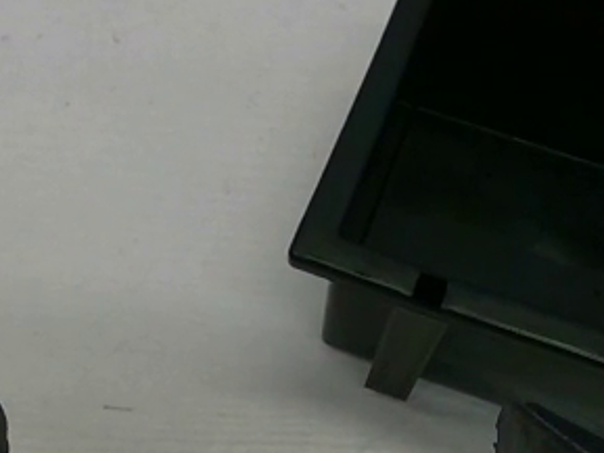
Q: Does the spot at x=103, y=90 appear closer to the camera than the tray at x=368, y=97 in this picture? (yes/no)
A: No
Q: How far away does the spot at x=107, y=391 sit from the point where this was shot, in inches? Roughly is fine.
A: Looks like 10 inches.
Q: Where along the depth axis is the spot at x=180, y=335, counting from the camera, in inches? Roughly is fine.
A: That's 10 inches.
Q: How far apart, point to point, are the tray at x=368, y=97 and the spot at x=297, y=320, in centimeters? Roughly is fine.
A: It's about 8 centimeters.
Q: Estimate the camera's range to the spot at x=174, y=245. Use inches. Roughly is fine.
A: Roughly 11 inches.
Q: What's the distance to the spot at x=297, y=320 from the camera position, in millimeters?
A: Depth: 264 millimeters.
